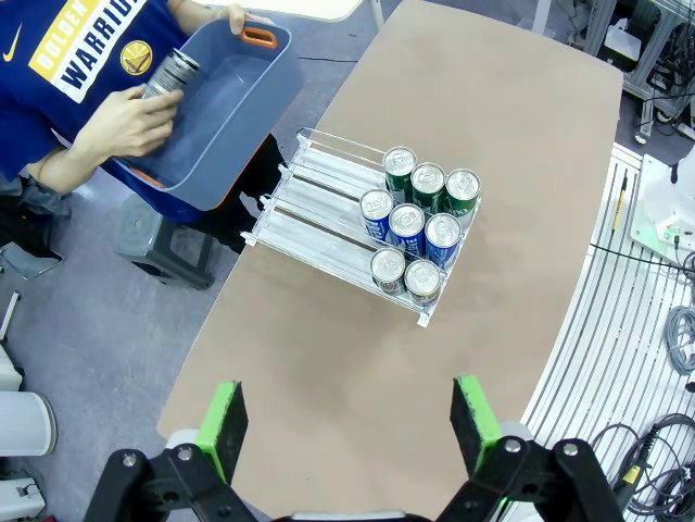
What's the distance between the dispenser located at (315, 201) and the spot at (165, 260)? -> 97.6 centimetres
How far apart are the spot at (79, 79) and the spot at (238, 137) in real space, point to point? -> 28.5 centimetres
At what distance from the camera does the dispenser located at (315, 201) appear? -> 74.0 centimetres
